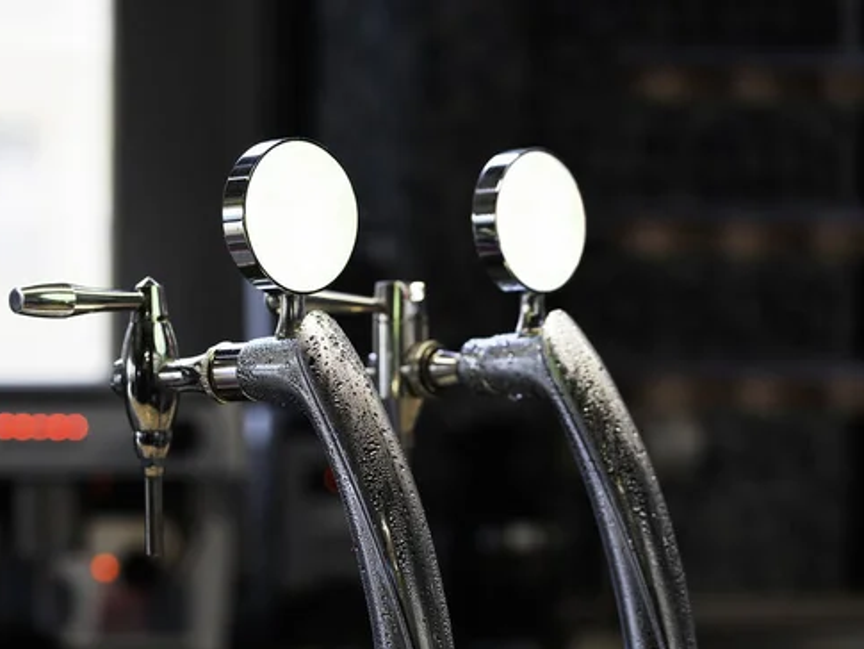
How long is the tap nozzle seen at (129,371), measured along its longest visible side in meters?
~0.17 metres

